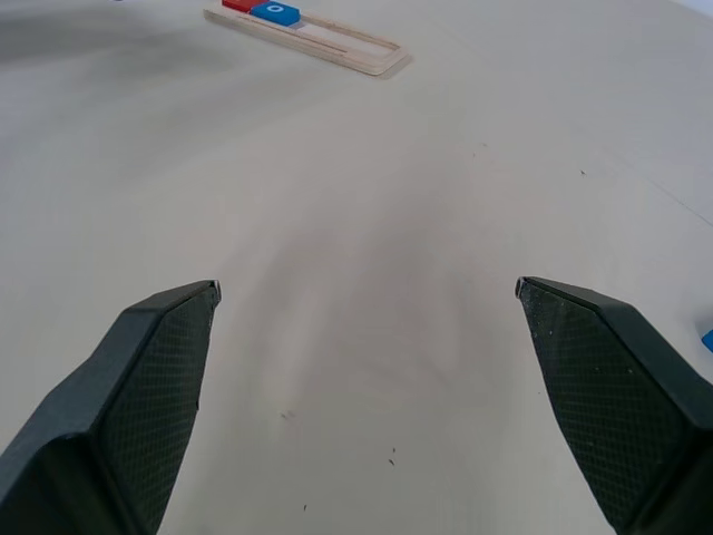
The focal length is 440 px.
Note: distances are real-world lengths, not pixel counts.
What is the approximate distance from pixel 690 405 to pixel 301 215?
183mm

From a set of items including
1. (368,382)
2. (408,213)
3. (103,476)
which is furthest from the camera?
(408,213)

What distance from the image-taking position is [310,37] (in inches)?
13.51

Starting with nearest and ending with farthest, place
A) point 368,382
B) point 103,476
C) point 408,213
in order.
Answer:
point 103,476
point 368,382
point 408,213

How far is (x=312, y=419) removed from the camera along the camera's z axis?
0.15 metres

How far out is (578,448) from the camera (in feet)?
0.26

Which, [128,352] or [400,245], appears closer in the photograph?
[128,352]

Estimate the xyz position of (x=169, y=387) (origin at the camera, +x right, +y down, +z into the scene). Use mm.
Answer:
(-31, 20, 74)

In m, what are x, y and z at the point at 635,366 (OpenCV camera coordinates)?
(0.042, 0.015, 0.064)

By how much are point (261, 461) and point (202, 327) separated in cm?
6.5

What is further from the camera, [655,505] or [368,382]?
[368,382]

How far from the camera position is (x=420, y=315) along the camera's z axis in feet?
0.61

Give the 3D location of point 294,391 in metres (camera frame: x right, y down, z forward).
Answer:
(-0.020, 0.045, 0.158)

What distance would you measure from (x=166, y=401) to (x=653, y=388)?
0.244ft

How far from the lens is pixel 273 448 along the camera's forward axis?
141 millimetres

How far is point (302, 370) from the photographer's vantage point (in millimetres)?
164

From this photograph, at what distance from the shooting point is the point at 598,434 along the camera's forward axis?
73mm

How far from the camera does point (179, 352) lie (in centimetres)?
7.9

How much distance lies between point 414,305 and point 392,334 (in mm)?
19

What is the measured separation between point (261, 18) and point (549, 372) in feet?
1.21

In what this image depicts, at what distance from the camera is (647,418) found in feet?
0.20

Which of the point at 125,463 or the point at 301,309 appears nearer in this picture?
the point at 125,463
